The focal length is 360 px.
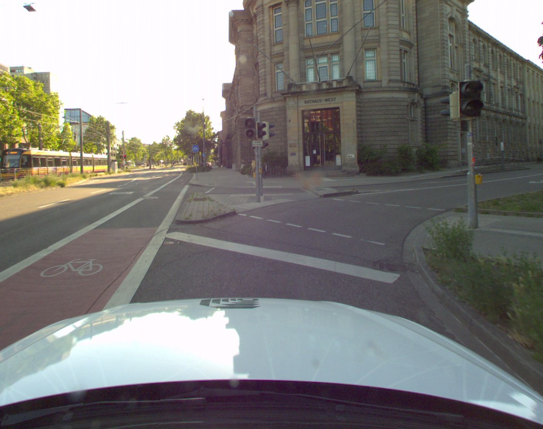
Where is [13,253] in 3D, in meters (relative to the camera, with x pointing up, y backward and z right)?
(-0.69, -5.87, -4.50)

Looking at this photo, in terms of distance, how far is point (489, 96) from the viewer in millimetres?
46197

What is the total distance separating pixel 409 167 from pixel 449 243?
80.6 feet

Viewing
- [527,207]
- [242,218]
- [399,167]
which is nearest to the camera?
[242,218]

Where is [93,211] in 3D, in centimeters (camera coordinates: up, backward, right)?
(5, -1104, -579)

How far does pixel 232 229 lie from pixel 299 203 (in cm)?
494

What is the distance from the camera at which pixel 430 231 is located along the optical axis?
5898 mm

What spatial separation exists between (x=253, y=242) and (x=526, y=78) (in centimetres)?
6793

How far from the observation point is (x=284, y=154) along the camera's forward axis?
1257 inches

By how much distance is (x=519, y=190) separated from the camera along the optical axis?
1607 centimetres

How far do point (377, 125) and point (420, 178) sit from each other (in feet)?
20.6

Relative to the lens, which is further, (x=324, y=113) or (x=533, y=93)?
(x=533, y=93)

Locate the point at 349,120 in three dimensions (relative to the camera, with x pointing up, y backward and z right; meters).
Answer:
(7.32, -28.51, 5.96)

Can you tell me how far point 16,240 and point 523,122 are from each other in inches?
2645

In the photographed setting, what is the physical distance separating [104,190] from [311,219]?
49.5ft

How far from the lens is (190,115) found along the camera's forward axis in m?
68.9

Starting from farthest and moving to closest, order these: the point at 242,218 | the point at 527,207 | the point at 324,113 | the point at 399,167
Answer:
the point at 324,113
the point at 399,167
the point at 527,207
the point at 242,218

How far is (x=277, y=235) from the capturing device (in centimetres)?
774

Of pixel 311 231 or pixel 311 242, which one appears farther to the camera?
pixel 311 231

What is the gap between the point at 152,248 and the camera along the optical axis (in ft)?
21.2

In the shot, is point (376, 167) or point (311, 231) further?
point (376, 167)

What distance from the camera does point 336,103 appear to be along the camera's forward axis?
94.3 feet

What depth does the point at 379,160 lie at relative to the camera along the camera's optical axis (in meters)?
28.4
